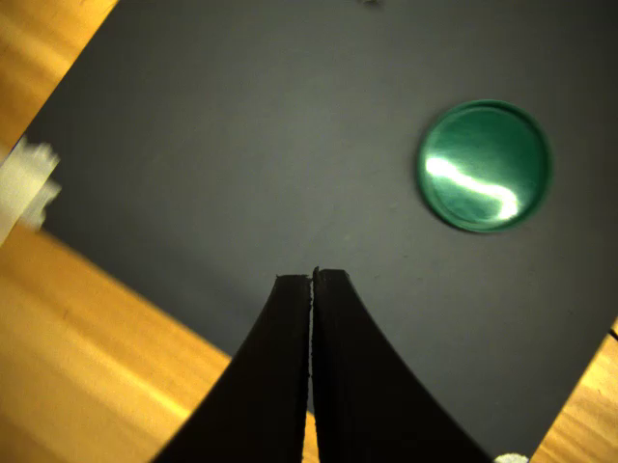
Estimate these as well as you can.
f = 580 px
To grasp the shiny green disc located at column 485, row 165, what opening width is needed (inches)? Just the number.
3.1

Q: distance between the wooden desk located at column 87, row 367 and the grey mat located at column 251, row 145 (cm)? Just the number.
15.5

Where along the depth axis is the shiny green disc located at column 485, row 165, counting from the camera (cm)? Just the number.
33.8

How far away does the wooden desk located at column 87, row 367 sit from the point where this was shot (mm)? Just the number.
329

